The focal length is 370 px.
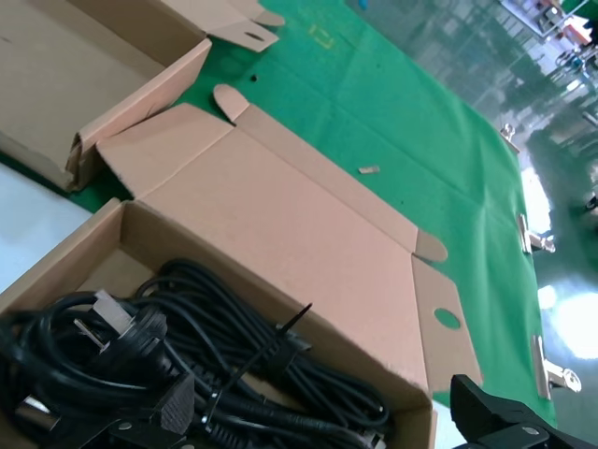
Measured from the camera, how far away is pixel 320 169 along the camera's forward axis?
0.398m

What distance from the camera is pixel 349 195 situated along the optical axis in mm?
401

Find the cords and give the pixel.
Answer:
(233, 346)

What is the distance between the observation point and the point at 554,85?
4707mm

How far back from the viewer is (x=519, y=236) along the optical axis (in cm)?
56.0

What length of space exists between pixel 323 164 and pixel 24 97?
0.270 metres

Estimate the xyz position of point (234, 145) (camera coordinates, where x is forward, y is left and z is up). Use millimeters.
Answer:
(338, 62, 75)

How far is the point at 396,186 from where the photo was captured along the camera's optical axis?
18.12 inches

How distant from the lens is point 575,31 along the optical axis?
5.174m

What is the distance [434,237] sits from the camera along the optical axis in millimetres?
448

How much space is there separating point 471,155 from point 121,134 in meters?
0.546

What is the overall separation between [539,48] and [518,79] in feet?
5.400

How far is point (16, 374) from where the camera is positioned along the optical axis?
0.179 m

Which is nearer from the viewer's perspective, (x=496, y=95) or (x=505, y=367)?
(x=505, y=367)

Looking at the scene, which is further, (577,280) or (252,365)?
(577,280)

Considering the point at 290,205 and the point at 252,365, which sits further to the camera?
the point at 290,205

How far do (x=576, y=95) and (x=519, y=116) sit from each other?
2345 mm

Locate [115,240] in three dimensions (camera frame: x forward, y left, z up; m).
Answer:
(0.235, 0.120, -0.009)
